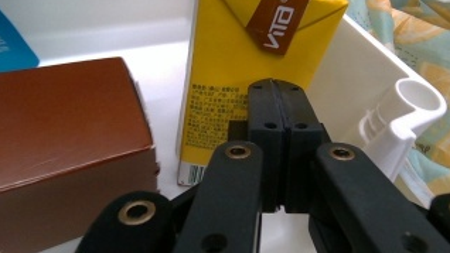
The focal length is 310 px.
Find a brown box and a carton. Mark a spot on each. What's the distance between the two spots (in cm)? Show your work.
Brown box: at (53, 144), depth: about 9.6 cm
Carton: at (270, 6), depth: about 7.6 cm
Difference across the image: about 7.7 cm
Depth difference = 9.6 - 7.6 = 2.0 cm
Total distance = sqrt(difference across the image^2 + depth difference^2) = sqrt(7.7^2 + 2.0^2) = 8.0 cm
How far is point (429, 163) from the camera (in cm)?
13.6
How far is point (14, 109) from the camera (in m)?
0.10
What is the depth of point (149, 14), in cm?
22.5
